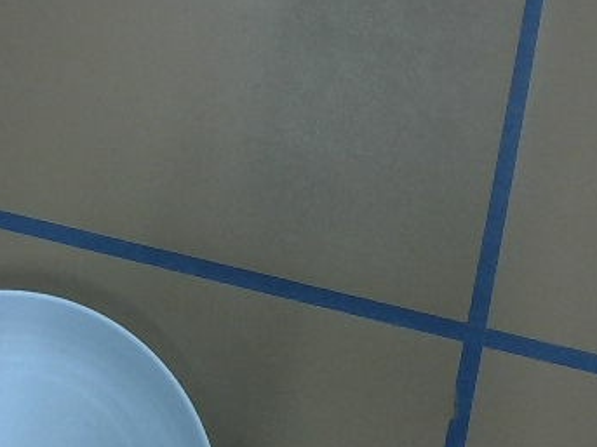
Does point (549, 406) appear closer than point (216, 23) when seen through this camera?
Yes

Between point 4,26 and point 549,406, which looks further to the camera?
point 4,26

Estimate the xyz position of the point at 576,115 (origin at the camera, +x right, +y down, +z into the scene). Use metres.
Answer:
(0.158, -0.062, 0.476)

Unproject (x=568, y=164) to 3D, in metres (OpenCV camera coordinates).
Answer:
(0.151, -0.033, 0.469)

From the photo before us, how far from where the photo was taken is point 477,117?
1.549 feet

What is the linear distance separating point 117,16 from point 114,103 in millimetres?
56

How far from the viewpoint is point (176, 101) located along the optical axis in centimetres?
46.3

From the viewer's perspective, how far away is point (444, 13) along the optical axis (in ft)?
1.60

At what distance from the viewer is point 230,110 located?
464 millimetres

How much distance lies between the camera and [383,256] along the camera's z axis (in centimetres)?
44.8

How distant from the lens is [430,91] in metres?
0.47

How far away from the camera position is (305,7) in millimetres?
482

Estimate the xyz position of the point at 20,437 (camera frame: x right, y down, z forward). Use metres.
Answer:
(-0.145, 0.112, 0.407)

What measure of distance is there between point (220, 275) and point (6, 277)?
0.12 meters

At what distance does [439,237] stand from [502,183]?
0.158 feet

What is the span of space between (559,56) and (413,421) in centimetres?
22.9

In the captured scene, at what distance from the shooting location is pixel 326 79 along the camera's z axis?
47.2 centimetres

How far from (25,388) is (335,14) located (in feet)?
0.91

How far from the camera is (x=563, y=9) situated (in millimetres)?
492

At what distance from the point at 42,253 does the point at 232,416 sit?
13.8 centimetres

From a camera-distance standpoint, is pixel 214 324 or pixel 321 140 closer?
pixel 214 324
